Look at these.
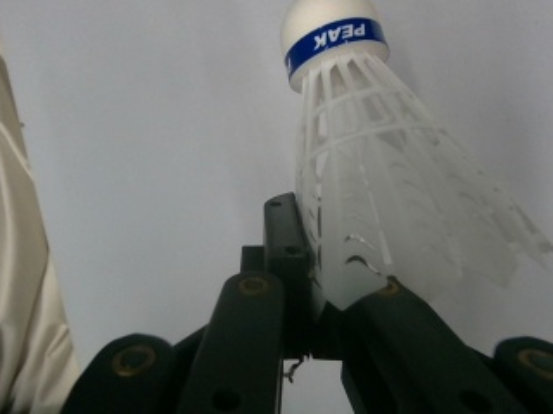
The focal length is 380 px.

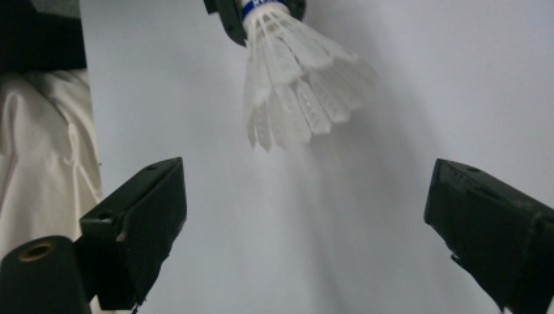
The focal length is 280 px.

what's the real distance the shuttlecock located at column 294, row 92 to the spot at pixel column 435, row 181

The distance is about 2.4 inches.

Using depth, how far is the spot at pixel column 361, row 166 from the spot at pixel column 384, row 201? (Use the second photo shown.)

Around 1.3 inches, point to point.

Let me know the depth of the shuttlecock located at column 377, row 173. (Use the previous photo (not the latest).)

The shuttlecock located at column 377, row 173 sits about 2.7 inches away.

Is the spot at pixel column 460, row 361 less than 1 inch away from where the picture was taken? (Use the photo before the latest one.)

Nope.

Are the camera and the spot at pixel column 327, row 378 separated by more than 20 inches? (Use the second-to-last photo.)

Nope.

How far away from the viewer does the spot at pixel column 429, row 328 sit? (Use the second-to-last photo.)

Approximately 2.5 inches.

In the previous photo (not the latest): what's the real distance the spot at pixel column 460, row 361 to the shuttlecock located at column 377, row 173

That's roughly 1.3 inches.

